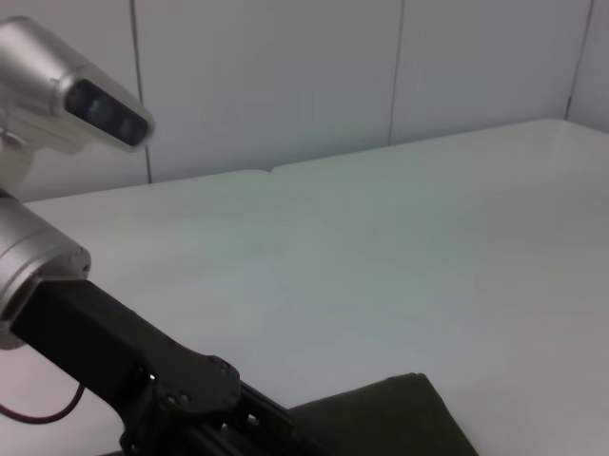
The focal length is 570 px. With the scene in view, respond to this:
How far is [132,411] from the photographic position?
25.2cm

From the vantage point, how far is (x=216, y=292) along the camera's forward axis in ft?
1.74

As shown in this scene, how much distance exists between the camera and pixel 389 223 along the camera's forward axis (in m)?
0.67

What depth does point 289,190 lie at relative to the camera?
759 millimetres

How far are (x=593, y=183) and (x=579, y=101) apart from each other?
334 mm

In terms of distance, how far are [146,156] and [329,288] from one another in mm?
365

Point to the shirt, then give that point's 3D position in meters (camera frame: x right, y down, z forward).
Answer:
(399, 424), at (0.059, 0.128, 0.380)

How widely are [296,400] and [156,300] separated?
7.12 inches

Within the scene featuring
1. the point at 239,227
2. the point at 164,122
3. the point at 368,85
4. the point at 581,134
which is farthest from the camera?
the point at 581,134

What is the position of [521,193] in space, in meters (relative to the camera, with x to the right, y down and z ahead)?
(0.276, -0.048, 0.756)

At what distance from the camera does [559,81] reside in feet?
3.45

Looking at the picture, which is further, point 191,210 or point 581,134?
point 581,134

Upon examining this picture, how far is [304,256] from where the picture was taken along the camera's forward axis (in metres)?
0.59

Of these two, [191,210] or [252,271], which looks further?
[191,210]

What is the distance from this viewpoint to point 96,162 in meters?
0.74

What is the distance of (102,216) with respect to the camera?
0.67 m

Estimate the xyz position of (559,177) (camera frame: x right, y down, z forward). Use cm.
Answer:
(34.7, -7.3, 80.9)

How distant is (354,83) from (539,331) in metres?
0.51
